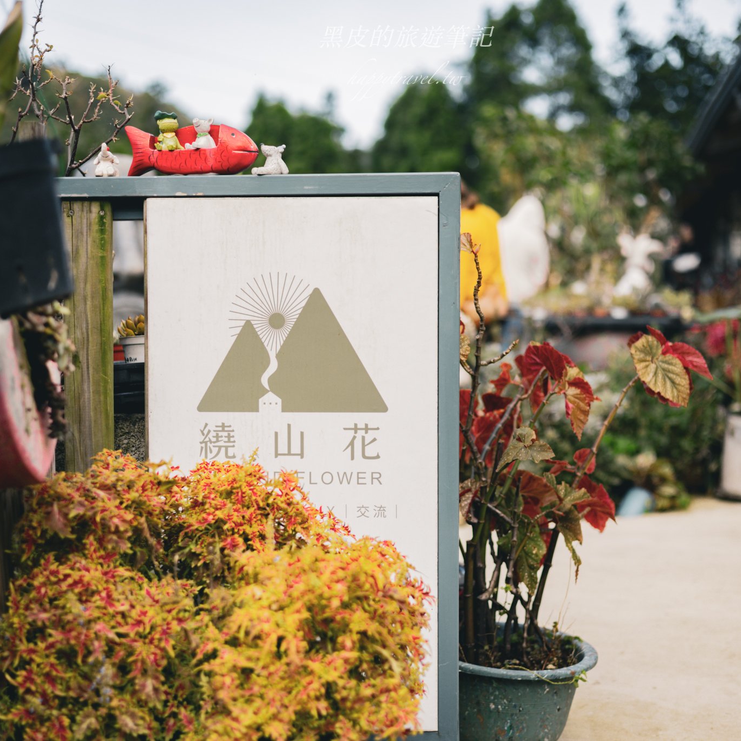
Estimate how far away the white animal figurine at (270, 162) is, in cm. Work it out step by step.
Edge pixels: (251, 170), (288, 170)
Physical span ≈ 10.4 cm
Apparent span = 288 - 251 = 37 px
Focal length ≈ 890 px
Depth = focal length * physical span / apparent span = 890 * 10.4 / 37 = 250.2 cm
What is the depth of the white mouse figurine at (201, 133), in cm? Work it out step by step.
Edge pixels: (184, 146), (216, 146)
Physical span ≈ 9.1 cm
Apparent span = 216 - 184 = 32 px
Depth = focal length * physical span / apparent span = 890 * 9.1 / 32 = 253.1 cm
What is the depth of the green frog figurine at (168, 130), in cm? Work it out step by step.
Edge pixels: (168, 112), (168, 150)
Physical span ≈ 10.8 cm
Apparent span = 150 - 112 = 38 px
Depth = focal length * physical span / apparent span = 890 * 10.8 / 38 = 252.9 cm
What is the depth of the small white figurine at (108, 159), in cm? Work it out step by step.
Edge pixels: (105, 142), (105, 177)
Physical span ≈ 9.7 cm
Apparent span = 177 - 142 = 35 px
Depth = focal length * physical span / apparent span = 890 * 9.7 / 35 = 246.7 cm
